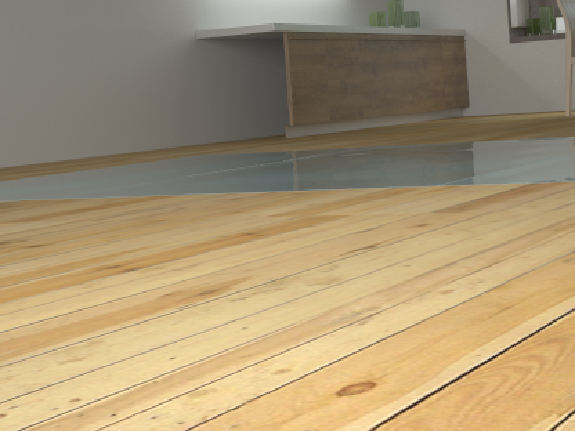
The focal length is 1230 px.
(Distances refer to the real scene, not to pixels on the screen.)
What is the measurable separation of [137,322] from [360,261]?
49cm

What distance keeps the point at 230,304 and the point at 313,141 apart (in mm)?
5965

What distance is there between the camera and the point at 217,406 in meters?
1.11

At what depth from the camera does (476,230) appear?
7.38 feet

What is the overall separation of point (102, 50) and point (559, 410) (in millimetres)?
7132

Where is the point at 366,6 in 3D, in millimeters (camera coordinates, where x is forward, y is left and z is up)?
(10873, -705, 1872)

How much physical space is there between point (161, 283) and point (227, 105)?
23.6 feet

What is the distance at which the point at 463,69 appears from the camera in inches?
437

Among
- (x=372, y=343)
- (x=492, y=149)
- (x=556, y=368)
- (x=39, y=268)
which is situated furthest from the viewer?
(x=492, y=149)

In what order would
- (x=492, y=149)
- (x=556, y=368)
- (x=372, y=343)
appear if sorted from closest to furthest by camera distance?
(x=556, y=368) → (x=372, y=343) → (x=492, y=149)

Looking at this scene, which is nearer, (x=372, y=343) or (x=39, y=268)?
(x=372, y=343)

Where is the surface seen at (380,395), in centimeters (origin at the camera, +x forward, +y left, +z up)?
(109, -8, -16)

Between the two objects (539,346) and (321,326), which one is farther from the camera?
(321,326)

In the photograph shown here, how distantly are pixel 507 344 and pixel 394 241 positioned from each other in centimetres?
95

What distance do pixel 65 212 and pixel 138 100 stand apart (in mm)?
4764

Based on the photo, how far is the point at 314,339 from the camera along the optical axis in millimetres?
1369

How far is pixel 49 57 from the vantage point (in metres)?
7.47

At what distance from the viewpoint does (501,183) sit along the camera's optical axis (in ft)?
10.7

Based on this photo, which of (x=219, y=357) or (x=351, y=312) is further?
(x=351, y=312)

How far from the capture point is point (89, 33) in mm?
7764

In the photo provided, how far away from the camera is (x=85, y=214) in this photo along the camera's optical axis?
333 cm

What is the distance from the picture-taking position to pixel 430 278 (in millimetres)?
1724

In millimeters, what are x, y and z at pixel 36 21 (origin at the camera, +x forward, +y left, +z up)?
(7373, 1482, 1155)
